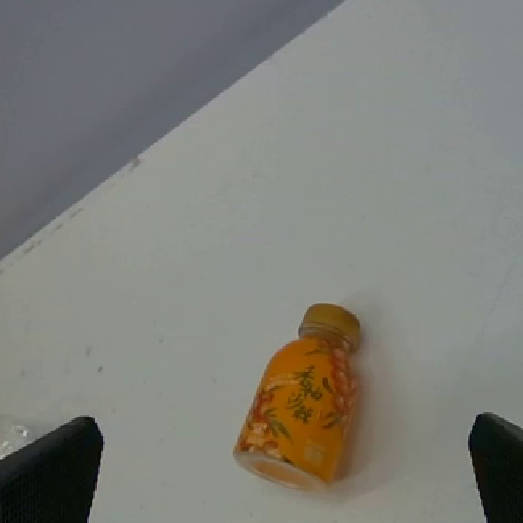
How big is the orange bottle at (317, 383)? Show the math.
Real size ≈ 12.1 cm
Endpoints: (277, 482), (347, 311)
Apparent size = √((347 − 277)² + (482 − 311)²) = 185 px
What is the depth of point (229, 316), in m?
0.516
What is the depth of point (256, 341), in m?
0.493
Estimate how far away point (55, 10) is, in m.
0.535
